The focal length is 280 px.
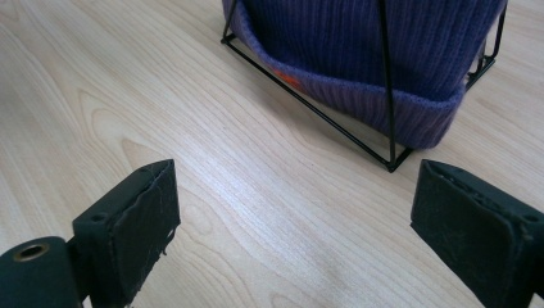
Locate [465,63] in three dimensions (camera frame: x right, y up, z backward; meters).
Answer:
(0.097, 0.045, -0.138)

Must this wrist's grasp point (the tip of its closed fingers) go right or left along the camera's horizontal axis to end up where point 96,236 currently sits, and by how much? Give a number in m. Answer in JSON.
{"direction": "left", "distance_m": 0.045}

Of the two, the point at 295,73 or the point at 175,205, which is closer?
the point at 175,205

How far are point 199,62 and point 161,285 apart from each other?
0.183 metres

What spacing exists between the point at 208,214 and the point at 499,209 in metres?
0.152

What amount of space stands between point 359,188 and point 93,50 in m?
0.268

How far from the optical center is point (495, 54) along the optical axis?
0.247m

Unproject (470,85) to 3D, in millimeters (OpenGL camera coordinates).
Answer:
(167, 57, -232)

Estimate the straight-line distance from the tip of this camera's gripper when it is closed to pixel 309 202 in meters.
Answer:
0.077

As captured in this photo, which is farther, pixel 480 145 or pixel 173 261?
pixel 480 145

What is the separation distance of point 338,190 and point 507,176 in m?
0.119

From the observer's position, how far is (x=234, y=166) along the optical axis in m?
0.198

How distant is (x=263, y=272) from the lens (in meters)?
0.162

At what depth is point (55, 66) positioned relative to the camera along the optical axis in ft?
0.824

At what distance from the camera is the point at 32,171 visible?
19.6cm

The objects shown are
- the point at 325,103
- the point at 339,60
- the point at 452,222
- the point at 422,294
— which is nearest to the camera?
the point at 452,222

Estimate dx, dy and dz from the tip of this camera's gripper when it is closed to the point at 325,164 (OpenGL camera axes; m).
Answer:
(0.029, -0.001, -0.085)

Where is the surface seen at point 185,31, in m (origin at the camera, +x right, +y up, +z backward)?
(-0.085, 0.121, -0.274)

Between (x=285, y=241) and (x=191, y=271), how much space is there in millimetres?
58

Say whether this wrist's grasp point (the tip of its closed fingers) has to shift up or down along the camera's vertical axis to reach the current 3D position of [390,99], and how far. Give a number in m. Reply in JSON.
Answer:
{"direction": "up", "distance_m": 0.037}

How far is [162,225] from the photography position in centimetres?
7.9

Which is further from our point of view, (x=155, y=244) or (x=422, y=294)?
(x=422, y=294)

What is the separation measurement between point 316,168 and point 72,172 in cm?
17.2

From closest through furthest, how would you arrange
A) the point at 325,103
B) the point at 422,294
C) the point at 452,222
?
the point at 452,222 → the point at 422,294 → the point at 325,103

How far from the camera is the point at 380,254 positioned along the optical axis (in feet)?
0.546

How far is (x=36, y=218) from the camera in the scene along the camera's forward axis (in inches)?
7.03

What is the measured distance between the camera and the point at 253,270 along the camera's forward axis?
163 mm
